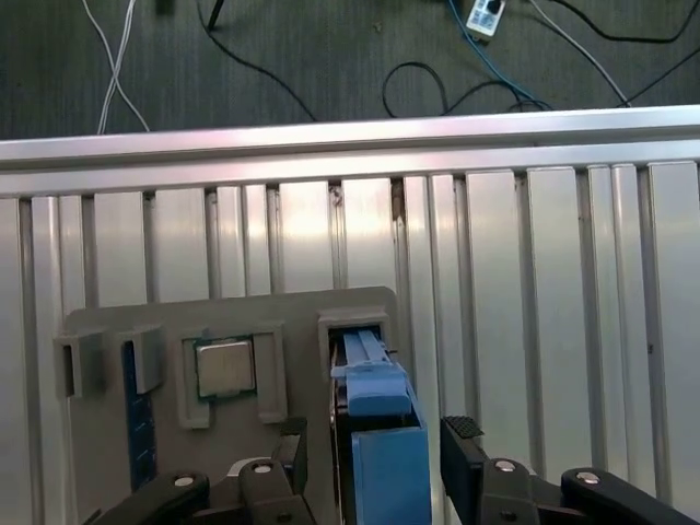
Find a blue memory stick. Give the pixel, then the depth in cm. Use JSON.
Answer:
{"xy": [131, 411], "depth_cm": 24.4}

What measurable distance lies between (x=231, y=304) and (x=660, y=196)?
28.5cm

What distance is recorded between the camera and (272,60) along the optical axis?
44.35 inches

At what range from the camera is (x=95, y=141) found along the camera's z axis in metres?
0.277

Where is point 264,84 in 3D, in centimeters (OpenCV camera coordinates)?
(-21.7, -47.6, 112.6)

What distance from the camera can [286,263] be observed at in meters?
0.277

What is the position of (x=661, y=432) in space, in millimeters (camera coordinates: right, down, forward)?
(203, 107, 278)

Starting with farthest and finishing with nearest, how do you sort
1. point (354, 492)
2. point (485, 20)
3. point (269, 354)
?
point (485, 20), point (269, 354), point (354, 492)

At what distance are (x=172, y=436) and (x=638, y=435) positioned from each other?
0.969 ft

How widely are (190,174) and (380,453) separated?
0.736ft

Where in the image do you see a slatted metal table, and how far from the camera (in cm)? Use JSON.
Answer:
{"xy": [525, 273], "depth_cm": 28.1}

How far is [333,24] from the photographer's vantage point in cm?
112.7

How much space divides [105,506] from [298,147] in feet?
0.832

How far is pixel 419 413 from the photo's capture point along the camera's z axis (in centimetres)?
12.3

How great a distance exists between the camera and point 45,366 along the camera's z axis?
0.903 ft

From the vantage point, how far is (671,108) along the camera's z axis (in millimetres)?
278

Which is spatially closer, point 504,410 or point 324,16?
point 504,410

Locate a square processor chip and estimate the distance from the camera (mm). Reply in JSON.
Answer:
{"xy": [223, 368], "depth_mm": 257}

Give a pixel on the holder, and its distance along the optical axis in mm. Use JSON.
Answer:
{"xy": [109, 327], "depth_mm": 266}

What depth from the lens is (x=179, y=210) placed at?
0.278m

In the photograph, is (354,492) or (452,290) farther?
(452,290)

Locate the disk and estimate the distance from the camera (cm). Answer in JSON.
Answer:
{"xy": [377, 432], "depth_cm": 11.7}
